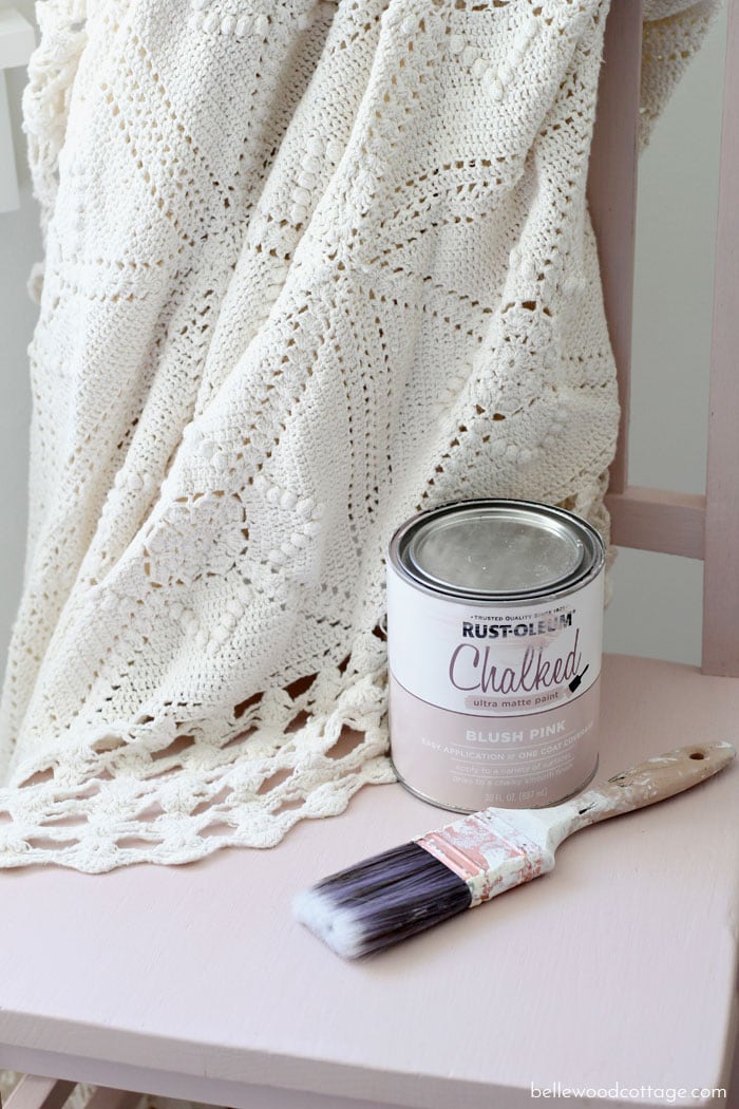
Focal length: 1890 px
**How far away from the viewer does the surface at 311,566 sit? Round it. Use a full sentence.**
The surface at 311,566 has a depth from the camera of 100 centimeters.

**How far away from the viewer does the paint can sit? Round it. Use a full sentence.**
The paint can has a depth from the camera of 91 centimeters.

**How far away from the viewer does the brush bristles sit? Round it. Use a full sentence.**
The brush bristles has a depth from the camera of 87 centimeters.

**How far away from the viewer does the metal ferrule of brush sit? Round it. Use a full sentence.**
The metal ferrule of brush has a depth from the camera of 90 centimeters.

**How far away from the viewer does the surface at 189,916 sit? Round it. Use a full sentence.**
The surface at 189,916 has a depth from the camera of 90 centimeters.

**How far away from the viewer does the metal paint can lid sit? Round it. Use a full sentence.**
The metal paint can lid has a depth from the camera of 97 centimeters.

